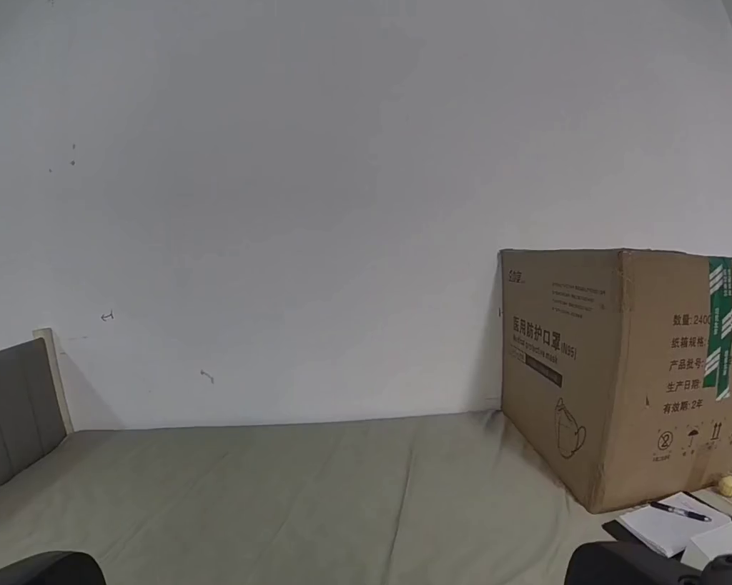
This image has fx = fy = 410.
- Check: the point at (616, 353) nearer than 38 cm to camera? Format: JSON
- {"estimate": false}
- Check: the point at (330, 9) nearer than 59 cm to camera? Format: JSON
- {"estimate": false}
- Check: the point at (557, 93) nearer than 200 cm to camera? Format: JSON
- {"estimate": true}
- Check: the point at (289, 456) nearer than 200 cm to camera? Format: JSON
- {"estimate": true}
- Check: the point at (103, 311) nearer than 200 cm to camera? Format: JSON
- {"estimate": true}
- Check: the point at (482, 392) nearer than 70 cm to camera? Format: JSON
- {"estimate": false}
